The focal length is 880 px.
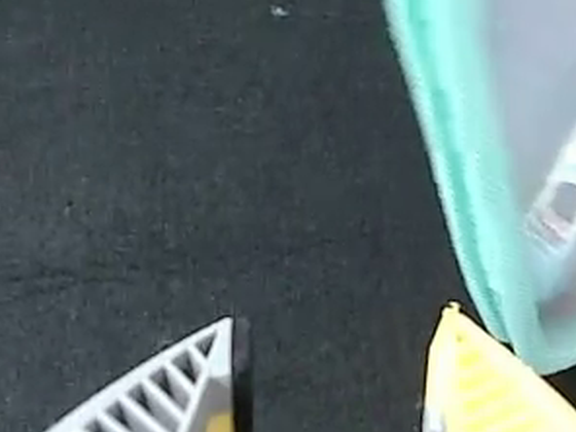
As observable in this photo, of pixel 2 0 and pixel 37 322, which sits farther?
pixel 2 0

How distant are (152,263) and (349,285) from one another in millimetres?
71

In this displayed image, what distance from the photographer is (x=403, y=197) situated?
1.034 ft

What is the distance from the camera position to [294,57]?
0.35 meters

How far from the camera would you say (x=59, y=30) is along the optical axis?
36.9cm

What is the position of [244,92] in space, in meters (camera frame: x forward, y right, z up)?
(0.343, -0.017, 0.048)

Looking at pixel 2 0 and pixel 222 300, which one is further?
pixel 2 0

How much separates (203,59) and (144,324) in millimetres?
111

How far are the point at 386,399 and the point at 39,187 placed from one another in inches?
6.04

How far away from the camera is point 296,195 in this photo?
32.1cm

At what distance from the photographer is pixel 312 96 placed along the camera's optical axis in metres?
0.34

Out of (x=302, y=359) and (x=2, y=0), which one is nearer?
(x=302, y=359)

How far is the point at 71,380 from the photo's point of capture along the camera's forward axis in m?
0.30

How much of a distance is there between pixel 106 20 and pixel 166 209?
0.310 ft

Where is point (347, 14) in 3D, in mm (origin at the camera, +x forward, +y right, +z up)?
(352, 24, 81)

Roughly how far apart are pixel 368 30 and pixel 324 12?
0.02 metres

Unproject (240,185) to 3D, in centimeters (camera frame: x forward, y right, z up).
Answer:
(32.6, -1.8, 1.1)

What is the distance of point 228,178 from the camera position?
0.33 metres

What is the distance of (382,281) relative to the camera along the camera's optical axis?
0.995 feet

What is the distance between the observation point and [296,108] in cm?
33.7
